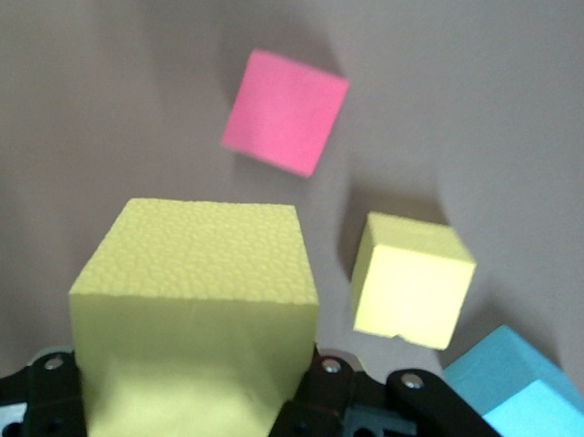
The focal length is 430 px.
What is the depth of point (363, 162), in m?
0.309
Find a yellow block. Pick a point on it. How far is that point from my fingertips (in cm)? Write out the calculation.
Where the fingertips would meet: pixel (205, 338), depth ≈ 16.4 cm
Yellow block: pixel (195, 297), depth ≈ 10.4 cm
Forward = object depth - fingertip depth = 10.4 - 16.4 = -6.0 cm
Right of the fingertips ≈ 0.2 cm
Down from the fingertips ≈ -3.3 cm
Straight-line distance = sqrt(forward^2 + right^2 + down^2) = sqrt((-6.0)^2 + 0.2^2 + (-3.3)^2) = 6.9 cm
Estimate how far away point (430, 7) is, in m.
0.275
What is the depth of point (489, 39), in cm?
27.3
